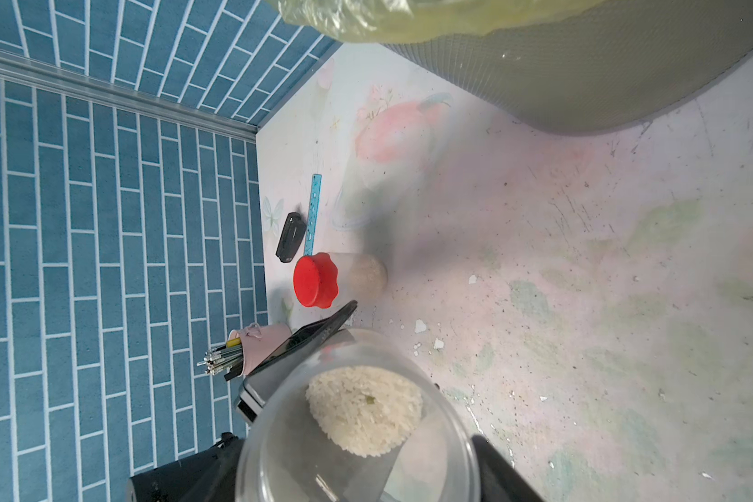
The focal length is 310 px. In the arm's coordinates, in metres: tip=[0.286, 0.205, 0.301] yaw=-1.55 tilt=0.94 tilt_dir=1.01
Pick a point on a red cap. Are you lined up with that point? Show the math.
Red cap: pixel (315, 275)
Where the gripper would land if it went straight down: (591, 334)
Gap right in the image ≈ -0.255 m
Gap up in the image ≈ 0.049 m
Image right, in the arm's axes = (cos(yaw), sin(yaw)) = (cos(-1.55), sin(-1.55)) = (0.021, -1.000)
Image up, in the arm's axes = (-sin(yaw), cos(yaw)) = (1.000, 0.021)
Move = gap right · image right + gap up · image up = -0.255 · (0.021, -1.000) + 0.049 · (1.000, 0.021) = (0.044, 0.256) m
Goal = tip + move = (0.286, 0.205) + (0.044, 0.256) = (0.330, 0.461) m
Length of the move = √(0.044² + 0.256²) = 0.260 m
Lined up (within 0.02 m)? 0.260 ≥ 0.02, so no
